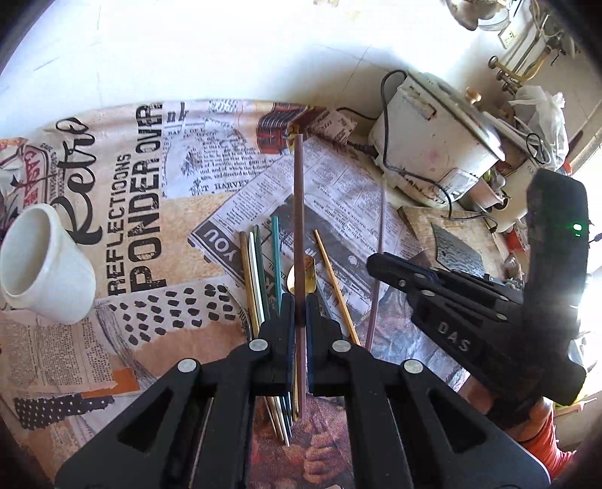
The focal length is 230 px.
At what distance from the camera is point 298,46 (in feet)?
0.89

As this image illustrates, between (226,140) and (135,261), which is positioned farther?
(226,140)

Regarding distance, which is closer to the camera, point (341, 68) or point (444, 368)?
point (444, 368)

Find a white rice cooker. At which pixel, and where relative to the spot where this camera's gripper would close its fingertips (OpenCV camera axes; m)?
(433,143), offset (0.218, -0.199, 0.183)

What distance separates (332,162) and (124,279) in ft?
1.20

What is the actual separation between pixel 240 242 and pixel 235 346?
11.4cm

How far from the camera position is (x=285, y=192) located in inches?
12.43

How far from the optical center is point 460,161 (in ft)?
1.00

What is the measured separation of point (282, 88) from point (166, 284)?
35.7 cm

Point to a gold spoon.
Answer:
(290, 280)

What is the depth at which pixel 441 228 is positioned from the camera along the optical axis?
394 millimetres

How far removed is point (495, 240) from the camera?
0.51m

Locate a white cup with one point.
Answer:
(41, 263)

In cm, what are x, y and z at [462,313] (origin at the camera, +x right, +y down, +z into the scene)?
(8.3, 3.6, 9.4)

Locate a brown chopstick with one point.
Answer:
[298, 211]

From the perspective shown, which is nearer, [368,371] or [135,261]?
[368,371]

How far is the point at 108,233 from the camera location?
0.20 metres

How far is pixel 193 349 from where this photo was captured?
18.4cm

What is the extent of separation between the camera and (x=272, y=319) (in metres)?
0.10

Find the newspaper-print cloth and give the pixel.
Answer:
(143,196)

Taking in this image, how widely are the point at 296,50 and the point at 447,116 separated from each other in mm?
262

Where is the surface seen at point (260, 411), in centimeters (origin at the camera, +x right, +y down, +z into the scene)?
(-3.9, 16.1, 17.5)
